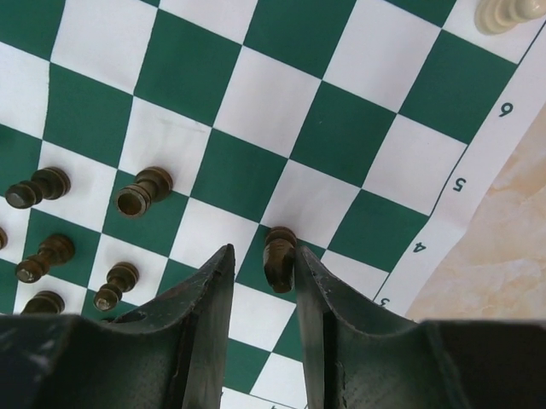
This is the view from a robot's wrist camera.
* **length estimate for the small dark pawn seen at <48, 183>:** 0.028 m
